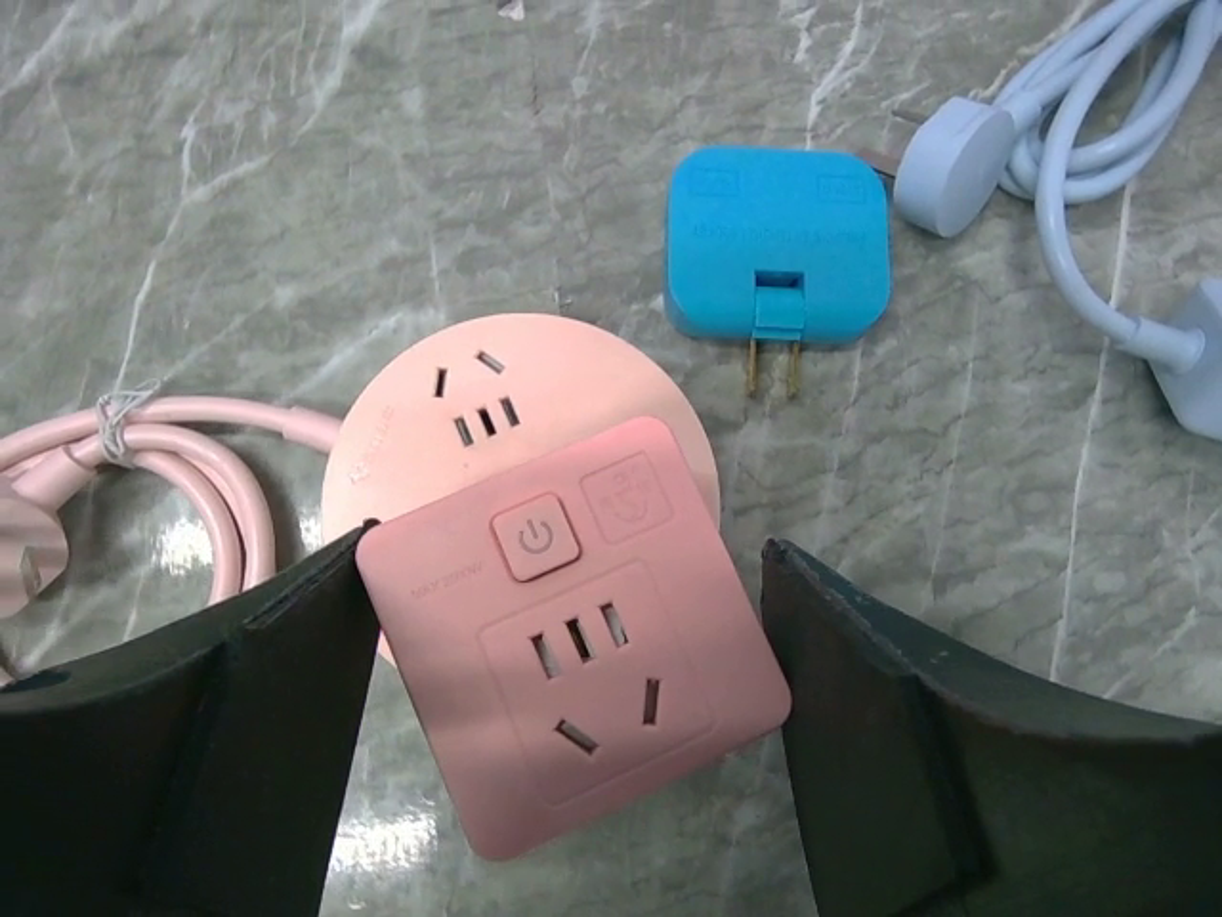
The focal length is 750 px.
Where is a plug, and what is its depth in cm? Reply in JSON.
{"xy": [778, 249], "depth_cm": 21.6}
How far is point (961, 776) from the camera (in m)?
0.066
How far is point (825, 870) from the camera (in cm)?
10.6
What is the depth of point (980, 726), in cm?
6.3
